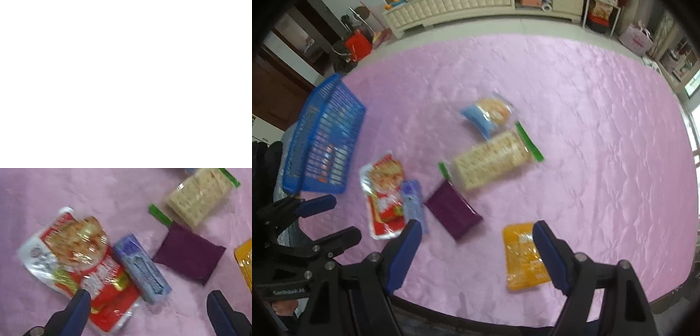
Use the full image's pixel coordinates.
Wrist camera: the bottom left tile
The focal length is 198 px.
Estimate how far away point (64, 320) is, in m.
0.082
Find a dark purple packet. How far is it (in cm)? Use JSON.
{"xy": [188, 253], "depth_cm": 21.3}
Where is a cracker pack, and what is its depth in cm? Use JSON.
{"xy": [198, 195], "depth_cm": 23.7}
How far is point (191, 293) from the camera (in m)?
0.214
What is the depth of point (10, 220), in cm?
19.2
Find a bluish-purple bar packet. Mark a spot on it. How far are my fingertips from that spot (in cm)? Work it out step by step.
Where the fingertips would meet: pixel (147, 290), depth ≈ 13.1 cm
Bluish-purple bar packet: pixel (141, 268), depth ≈ 19.0 cm
Forward = object depth - fingertip depth = 19.0 - 13.1 = 5.9 cm
Right of the fingertips ≈ -0.6 cm
Down from the fingertips ≈ -0.7 cm
Distance = sqrt(forward^2 + right^2 + down^2) = sqrt(5.9^2 + (-0.6)^2 + (-0.7)^2) = 6.0 cm
